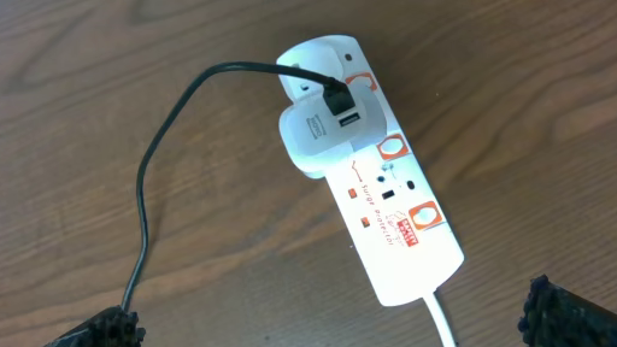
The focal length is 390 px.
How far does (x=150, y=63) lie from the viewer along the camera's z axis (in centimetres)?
36.5

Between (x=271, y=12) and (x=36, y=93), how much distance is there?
23.8cm

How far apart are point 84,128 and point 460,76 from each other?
0.33 metres

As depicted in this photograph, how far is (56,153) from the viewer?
0.36m

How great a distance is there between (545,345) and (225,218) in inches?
10.37

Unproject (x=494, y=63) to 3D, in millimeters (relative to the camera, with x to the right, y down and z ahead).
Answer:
(150, -89, 315)

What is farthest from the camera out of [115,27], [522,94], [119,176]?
[115,27]

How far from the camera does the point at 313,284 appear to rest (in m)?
0.30

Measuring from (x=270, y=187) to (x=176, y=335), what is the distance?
5.42 inches

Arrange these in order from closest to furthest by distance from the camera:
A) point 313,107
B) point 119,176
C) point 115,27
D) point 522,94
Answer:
point 313,107 → point 522,94 → point 119,176 → point 115,27

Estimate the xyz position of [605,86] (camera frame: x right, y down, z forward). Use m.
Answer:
(0.229, -0.067, 0.297)

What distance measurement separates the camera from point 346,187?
0.28 metres

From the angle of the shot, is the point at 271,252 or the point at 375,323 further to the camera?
the point at 271,252

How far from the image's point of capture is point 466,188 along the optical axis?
29.5cm

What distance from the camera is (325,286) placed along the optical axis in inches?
11.57

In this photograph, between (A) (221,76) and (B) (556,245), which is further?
(A) (221,76)

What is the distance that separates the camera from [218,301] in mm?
304

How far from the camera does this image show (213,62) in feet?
1.16

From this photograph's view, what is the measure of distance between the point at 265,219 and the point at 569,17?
0.965ft

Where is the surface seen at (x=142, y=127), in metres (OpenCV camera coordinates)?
(-0.147, -0.041, 0.350)

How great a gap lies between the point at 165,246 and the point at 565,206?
12.23 inches

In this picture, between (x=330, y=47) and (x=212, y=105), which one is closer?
(x=330, y=47)

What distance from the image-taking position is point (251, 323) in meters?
0.30
